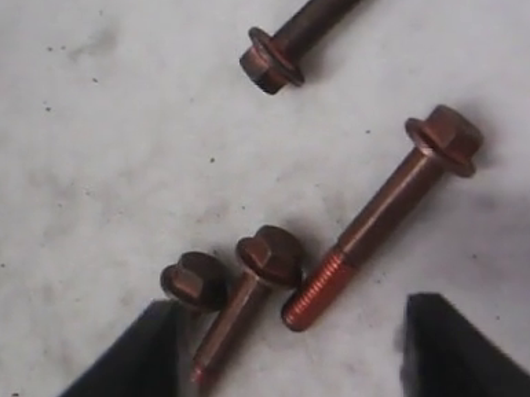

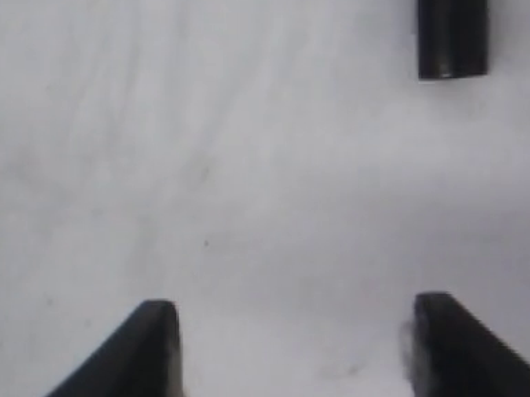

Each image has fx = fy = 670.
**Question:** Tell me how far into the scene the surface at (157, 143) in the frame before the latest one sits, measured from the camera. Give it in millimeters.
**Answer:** 211 millimeters.

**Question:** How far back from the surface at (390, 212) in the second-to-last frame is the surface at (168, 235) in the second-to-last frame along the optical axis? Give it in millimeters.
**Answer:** 44 millimeters.

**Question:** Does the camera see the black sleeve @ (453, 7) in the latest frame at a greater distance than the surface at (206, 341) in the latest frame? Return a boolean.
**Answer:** False

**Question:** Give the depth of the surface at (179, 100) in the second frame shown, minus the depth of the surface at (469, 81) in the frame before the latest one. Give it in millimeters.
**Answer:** 26 millimeters.

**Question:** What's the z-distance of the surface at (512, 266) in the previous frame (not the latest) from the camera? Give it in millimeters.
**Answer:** 166 millimeters.

